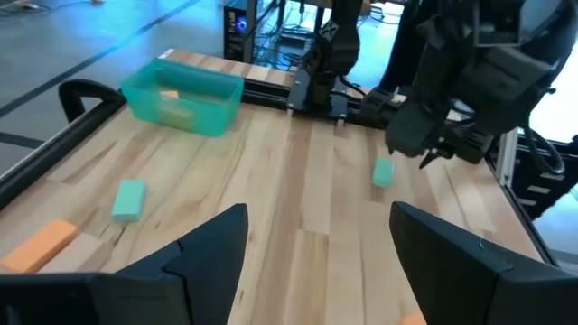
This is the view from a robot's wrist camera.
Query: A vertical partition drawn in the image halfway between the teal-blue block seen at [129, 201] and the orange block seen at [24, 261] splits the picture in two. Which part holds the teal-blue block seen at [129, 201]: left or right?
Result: right
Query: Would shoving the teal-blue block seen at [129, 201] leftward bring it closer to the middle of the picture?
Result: no
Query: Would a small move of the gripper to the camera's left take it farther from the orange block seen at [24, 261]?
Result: no
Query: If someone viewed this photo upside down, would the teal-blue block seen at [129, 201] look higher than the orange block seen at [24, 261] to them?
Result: no
